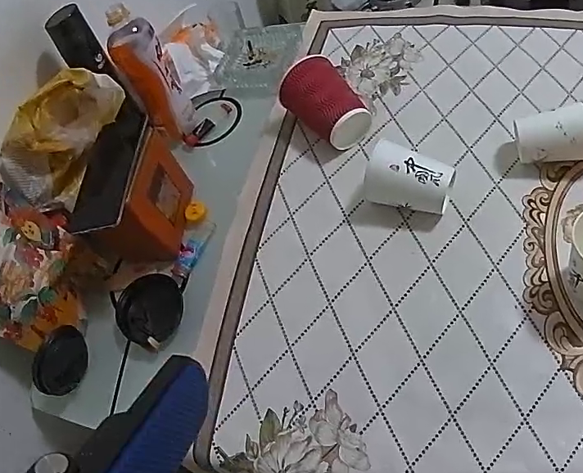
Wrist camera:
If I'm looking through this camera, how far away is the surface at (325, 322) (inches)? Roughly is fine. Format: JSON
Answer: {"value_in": 20}
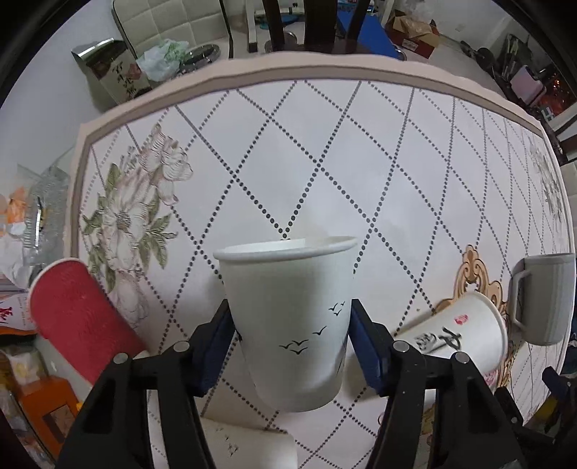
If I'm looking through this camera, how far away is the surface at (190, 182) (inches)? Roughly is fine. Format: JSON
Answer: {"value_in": 7}
